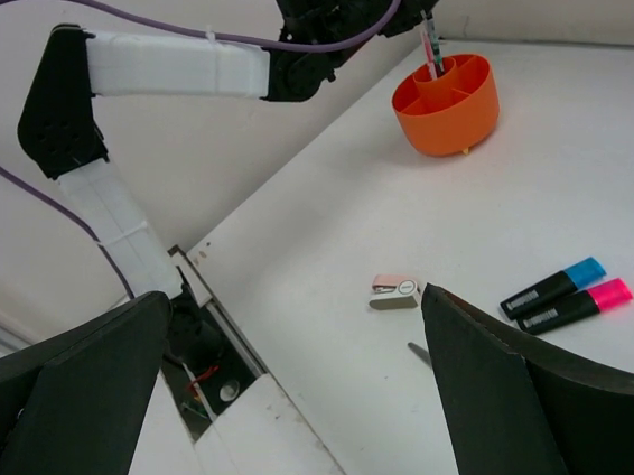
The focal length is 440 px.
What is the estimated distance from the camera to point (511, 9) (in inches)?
31.58

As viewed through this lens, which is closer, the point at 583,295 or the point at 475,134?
the point at 583,295

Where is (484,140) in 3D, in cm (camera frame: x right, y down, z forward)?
(25.4, -14.7, 67.5)

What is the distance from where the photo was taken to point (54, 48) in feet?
1.254

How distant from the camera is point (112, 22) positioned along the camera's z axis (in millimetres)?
697

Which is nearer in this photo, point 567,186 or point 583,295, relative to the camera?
point 583,295

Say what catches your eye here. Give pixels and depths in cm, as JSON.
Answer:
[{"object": "tub", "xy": [448, 103], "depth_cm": 64.9}, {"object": "stapler", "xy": [395, 292], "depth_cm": 53.5}]

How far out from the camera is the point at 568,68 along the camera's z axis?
693mm

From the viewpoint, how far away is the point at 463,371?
0.110 metres

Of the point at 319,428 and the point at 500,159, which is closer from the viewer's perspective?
the point at 319,428

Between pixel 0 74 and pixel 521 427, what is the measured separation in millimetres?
817

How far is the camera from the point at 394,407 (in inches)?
18.45

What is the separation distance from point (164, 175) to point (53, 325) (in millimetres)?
354

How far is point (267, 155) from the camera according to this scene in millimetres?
921

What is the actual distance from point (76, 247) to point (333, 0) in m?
0.619

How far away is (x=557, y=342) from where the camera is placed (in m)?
0.435

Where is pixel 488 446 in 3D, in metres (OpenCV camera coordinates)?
(0.037, 0.045, 0.095)

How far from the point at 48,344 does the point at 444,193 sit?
604 mm
